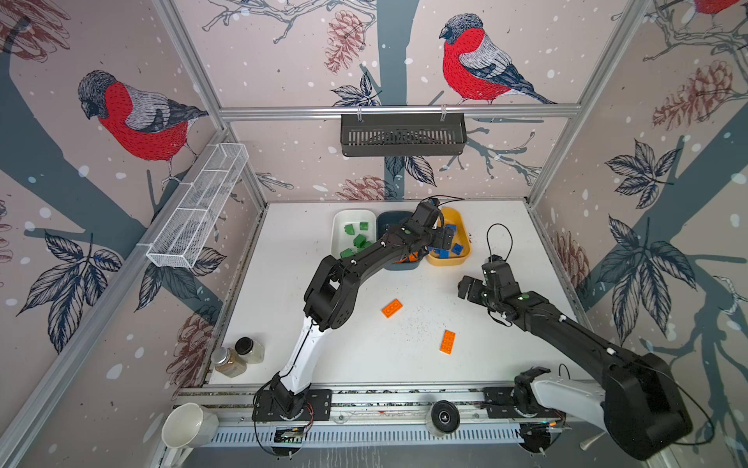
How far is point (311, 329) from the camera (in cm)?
58.9
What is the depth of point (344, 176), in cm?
117.7
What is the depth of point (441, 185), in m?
1.228
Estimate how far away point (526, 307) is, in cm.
60.0
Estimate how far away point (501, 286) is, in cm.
66.8
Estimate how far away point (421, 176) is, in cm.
119.7
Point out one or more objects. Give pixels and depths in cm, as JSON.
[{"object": "orange lego brick lone", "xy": [448, 337], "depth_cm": 85.6}, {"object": "orange lego brick tilted", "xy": [394, 306], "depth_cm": 92.0}]
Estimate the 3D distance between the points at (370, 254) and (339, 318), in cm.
14.7
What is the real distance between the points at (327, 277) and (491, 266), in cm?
40.0
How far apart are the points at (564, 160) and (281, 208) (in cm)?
114.8
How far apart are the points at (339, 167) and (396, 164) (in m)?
0.234
